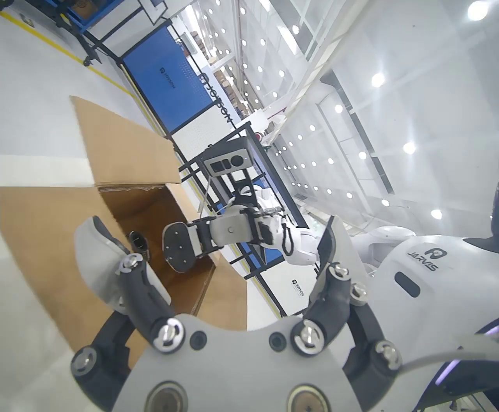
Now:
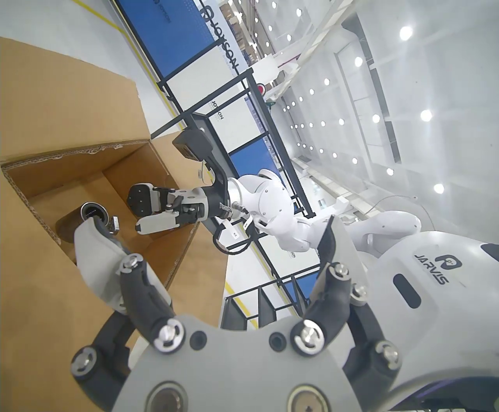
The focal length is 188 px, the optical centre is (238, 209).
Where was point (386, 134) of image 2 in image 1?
[375, 168]
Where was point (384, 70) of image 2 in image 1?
[364, 113]
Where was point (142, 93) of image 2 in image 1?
hidden
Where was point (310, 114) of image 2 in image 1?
[301, 156]
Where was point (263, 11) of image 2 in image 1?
[251, 74]
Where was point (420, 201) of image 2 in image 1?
[420, 228]
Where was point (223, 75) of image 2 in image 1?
[221, 128]
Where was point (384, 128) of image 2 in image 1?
[372, 163]
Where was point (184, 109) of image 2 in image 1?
[188, 159]
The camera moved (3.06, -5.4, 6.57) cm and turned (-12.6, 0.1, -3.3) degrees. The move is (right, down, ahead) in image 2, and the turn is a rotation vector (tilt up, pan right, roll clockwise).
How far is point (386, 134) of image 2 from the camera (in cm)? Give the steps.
In image 1: (375, 168)
Lens distortion: too large to triangulate
Depth by eye ≈ 441.9 cm
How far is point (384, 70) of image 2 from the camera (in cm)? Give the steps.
In image 1: (364, 113)
Lens distortion: too large to triangulate
Depth by eye ≈ 374.0 cm
